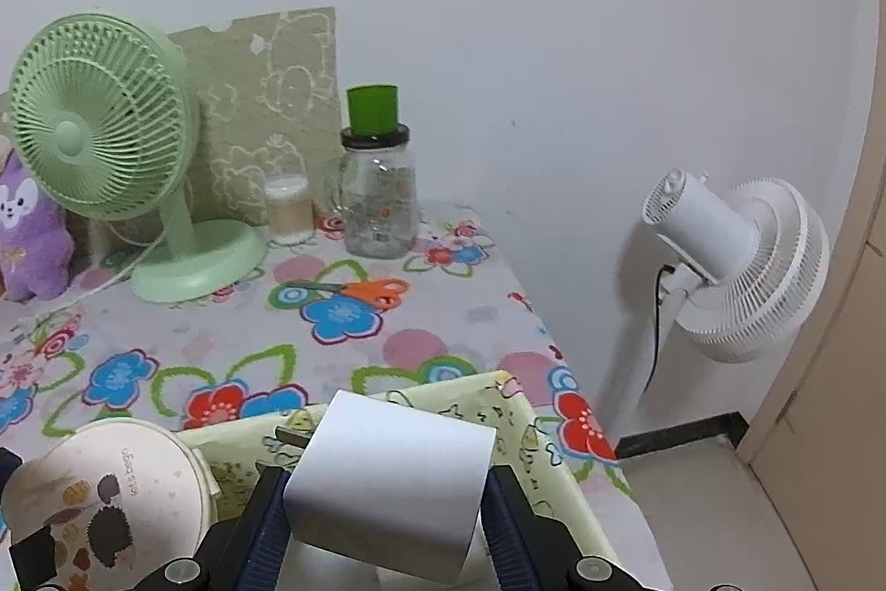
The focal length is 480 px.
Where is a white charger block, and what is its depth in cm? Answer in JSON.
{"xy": [388, 482], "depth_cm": 10.9}
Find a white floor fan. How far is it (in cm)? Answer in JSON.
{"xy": [746, 283], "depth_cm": 48.9}
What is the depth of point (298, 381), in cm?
37.9
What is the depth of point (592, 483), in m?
0.288
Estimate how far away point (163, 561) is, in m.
0.114
